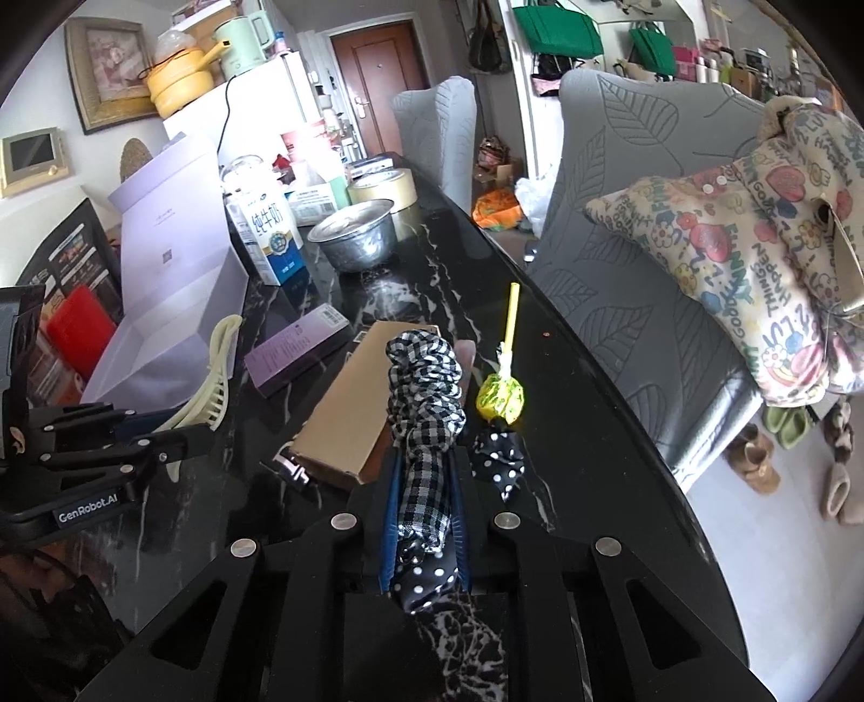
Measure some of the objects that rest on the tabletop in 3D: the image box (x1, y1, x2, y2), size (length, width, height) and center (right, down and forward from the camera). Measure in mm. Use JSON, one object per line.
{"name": "yellow wrapped lollipop", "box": [476, 282, 524, 424], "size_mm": [49, 23, 45], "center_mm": [44, 16, 176]}

